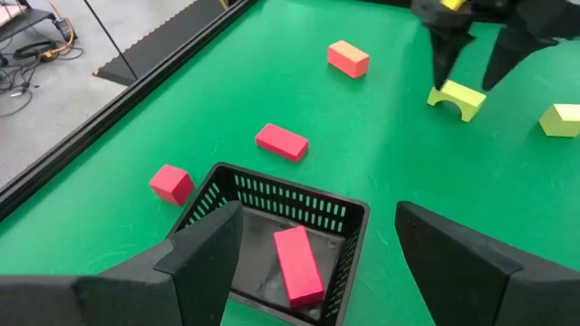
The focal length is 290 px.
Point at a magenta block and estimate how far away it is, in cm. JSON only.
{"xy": [297, 263], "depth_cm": 26.9}
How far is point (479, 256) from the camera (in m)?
0.07
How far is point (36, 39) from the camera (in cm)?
245.8
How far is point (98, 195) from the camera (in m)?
0.36
